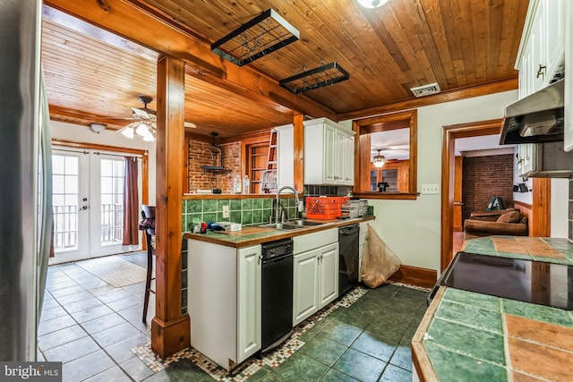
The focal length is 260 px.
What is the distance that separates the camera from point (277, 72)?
107 inches

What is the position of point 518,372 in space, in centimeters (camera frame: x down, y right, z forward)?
(35, 45, 51)

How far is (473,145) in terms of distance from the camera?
7.21m

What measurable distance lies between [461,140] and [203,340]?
7.33 metres

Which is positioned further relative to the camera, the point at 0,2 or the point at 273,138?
the point at 273,138

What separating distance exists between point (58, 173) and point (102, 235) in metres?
1.29

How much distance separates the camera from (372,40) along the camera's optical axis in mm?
2137

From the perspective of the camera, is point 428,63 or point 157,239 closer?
point 157,239

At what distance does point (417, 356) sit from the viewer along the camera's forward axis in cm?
56

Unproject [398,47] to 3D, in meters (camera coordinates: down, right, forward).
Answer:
(-1.23, 0.97, 2.25)

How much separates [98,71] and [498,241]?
4008mm

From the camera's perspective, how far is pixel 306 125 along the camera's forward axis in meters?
3.37

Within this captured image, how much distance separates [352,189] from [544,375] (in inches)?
141

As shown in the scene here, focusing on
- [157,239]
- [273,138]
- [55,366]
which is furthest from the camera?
[273,138]

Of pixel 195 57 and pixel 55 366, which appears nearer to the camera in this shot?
pixel 55 366

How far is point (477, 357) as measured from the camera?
0.56 m

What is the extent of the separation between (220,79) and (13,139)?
214cm

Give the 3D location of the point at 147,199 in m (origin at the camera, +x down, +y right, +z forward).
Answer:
(0.16, -2.78, 5.23)

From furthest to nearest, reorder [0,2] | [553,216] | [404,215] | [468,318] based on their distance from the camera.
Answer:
[404,215], [553,216], [468,318], [0,2]

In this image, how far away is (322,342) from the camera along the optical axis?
2066mm

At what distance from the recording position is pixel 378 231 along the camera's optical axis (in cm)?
373

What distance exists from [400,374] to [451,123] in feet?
9.20

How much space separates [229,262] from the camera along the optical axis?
1742 mm
